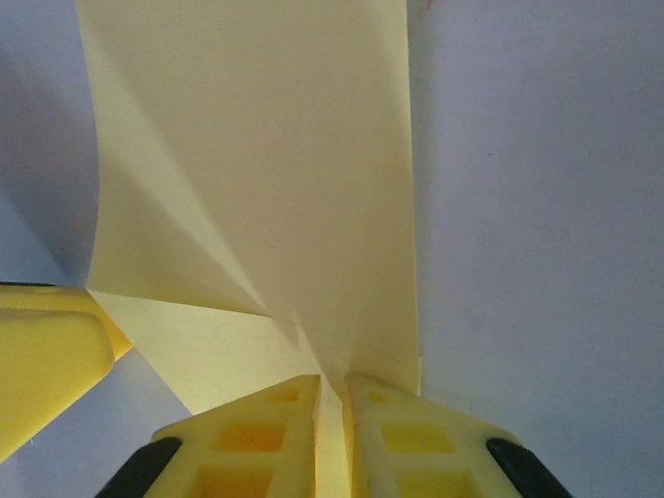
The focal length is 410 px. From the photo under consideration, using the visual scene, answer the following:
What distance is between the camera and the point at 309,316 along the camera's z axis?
0.304 ft

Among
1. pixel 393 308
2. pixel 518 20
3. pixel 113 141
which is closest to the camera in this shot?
pixel 518 20

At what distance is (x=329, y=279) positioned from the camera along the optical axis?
0.287ft

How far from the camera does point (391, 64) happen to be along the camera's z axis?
7.0cm

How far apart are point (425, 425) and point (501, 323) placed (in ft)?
0.074

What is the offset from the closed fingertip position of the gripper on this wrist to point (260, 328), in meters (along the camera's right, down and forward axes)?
(-0.018, -0.014, 0.007)

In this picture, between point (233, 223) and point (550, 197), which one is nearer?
point (550, 197)

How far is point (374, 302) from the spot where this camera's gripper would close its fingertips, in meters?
0.026

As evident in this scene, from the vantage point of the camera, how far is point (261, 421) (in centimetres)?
7.1

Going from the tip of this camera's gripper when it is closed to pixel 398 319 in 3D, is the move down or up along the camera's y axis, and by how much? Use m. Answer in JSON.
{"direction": "up", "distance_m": 0.020}

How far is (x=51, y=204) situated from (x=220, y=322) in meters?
0.086

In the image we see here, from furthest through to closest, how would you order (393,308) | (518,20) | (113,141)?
1. (113,141)
2. (393,308)
3. (518,20)

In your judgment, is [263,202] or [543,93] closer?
[543,93]

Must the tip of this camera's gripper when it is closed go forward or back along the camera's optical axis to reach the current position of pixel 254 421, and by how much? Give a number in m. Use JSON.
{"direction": "back", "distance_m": 0.023}

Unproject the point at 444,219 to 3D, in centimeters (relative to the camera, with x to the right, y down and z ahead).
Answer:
(2.1, -0.5, 7.4)

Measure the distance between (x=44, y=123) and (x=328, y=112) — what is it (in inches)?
4.35

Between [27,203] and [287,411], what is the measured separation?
14.1 cm

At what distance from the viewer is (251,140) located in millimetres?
89

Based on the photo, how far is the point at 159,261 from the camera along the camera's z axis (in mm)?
115

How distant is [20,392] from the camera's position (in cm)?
7.9

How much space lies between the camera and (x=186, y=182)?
0.334ft

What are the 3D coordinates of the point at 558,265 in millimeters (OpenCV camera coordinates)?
(37, 3, 66)

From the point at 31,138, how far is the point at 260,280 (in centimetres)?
10.7

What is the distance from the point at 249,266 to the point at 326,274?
0.84 inches

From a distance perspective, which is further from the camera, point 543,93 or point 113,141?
point 113,141

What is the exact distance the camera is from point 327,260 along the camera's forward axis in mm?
86

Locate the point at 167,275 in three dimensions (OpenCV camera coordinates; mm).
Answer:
(-46, 7, 114)
